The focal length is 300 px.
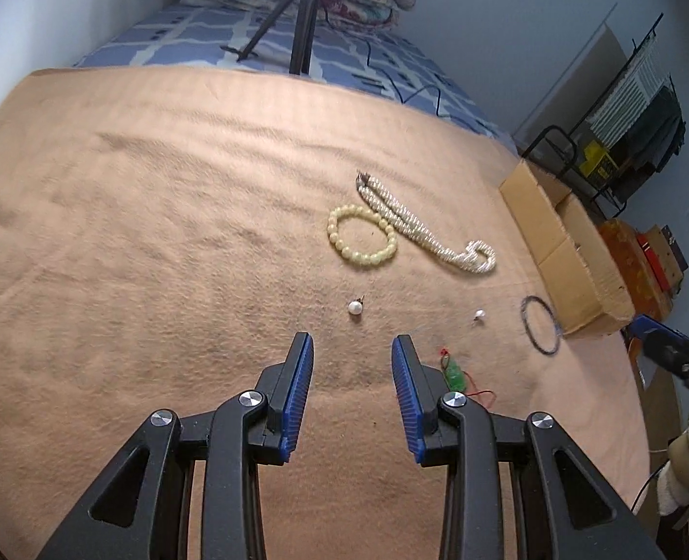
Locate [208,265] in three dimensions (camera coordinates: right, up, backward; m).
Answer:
(-0.085, 0.009, -0.174)

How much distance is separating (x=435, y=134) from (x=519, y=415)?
0.390 metres

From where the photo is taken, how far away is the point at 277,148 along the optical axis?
25.3 cm

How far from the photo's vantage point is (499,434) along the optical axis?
6.7 cm

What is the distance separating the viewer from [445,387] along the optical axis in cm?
8.7

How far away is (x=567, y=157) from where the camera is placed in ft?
4.672

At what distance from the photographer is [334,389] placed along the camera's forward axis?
16.5 centimetres

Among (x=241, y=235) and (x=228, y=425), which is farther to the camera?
(x=241, y=235)

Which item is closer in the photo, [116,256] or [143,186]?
[116,256]

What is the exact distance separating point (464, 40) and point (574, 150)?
0.938m

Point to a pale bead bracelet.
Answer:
(363, 236)

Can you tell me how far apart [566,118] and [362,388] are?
260.1 cm

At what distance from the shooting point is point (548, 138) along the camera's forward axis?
161.9 cm

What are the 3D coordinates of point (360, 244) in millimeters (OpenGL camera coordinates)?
(13, 27, -231)

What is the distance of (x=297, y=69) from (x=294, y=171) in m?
0.222

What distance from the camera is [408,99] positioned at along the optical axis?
492mm

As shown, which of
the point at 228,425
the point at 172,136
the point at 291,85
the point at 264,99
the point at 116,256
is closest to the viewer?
the point at 228,425

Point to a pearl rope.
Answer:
[422, 232]

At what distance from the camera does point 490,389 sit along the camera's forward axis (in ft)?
0.669
